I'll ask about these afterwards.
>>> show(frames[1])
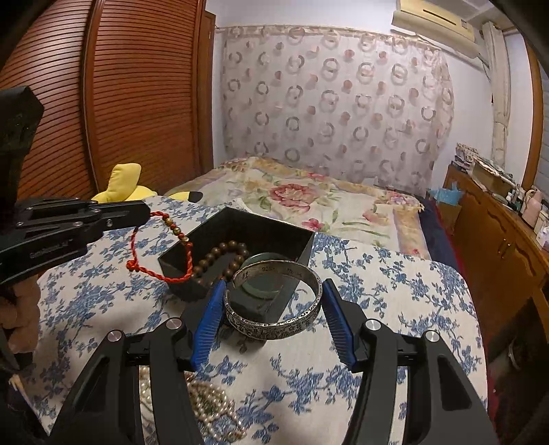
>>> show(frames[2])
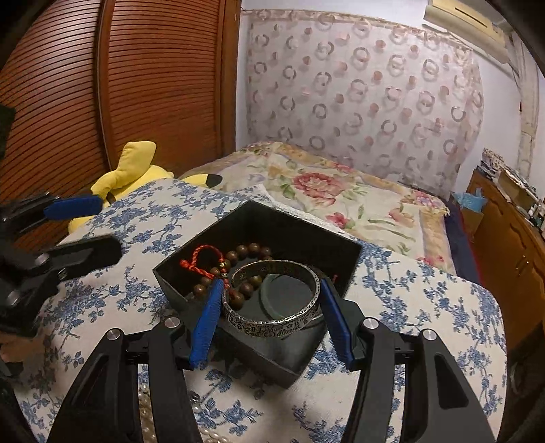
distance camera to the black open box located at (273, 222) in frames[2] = 21.6 centimeters.
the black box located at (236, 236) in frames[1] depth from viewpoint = 29.6 centimeters.
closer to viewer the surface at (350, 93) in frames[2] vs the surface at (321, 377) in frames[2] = The surface at (321, 377) in frames[2].
